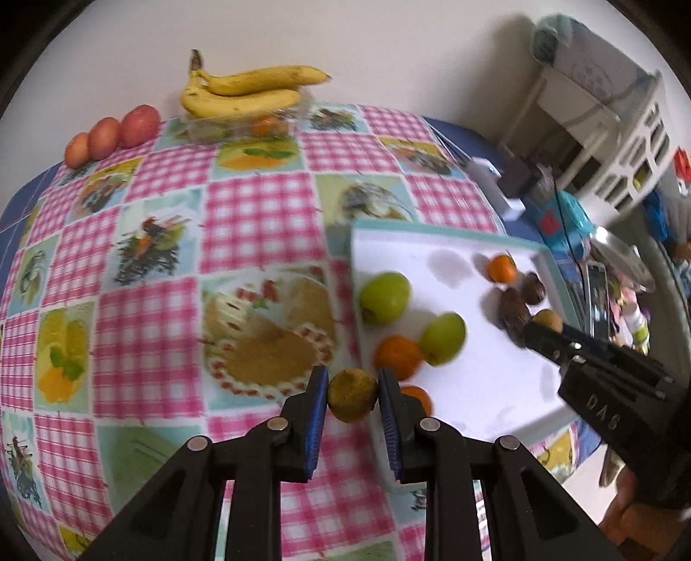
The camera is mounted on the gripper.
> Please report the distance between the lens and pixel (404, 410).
8.1cm
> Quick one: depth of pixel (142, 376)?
16.1cm
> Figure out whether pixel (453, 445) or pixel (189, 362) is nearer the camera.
pixel (453, 445)
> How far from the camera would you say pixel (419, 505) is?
16.1cm
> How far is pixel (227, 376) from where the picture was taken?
18.0cm
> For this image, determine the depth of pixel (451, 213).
30.1cm
